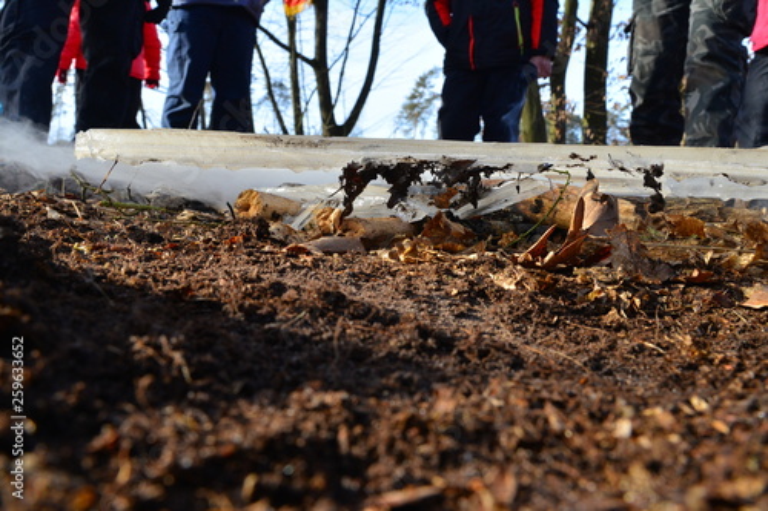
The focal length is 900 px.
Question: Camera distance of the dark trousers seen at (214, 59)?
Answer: 3.9 metres.

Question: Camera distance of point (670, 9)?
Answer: 3.8 metres.

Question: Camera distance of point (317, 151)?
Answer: 3.0 metres.

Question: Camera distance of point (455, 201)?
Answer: 2.8 metres.

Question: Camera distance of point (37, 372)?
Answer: 1.8 metres.

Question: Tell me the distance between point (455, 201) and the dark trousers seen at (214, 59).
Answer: 1.6 metres.

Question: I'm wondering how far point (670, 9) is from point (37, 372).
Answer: 3.1 metres.

